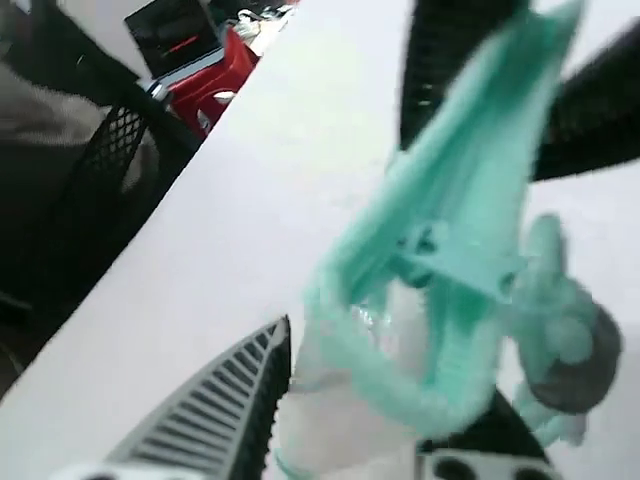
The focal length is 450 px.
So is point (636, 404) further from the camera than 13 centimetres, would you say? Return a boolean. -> True
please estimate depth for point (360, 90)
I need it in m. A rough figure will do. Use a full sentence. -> The distance between the lens and point (360, 90) is 0.45 metres.
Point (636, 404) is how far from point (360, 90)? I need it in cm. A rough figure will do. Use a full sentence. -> Point (636, 404) lies at a distance from point (360, 90) of about 34 centimetres.
